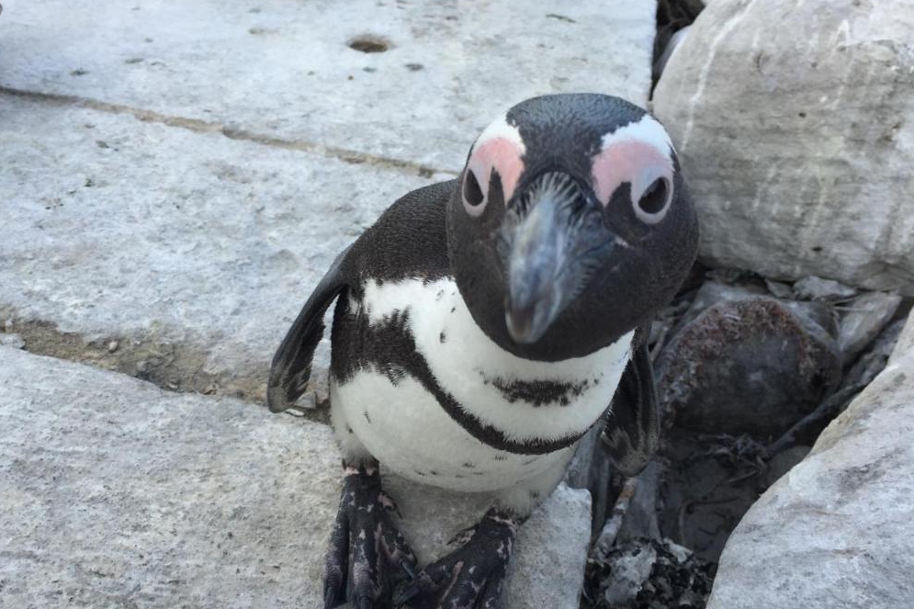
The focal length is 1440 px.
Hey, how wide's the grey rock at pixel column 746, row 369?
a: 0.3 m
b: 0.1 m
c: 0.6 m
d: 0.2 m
d
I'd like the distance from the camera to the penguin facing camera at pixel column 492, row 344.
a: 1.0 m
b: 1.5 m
a
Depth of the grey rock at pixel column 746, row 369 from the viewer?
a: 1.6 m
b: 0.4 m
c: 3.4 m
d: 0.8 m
a
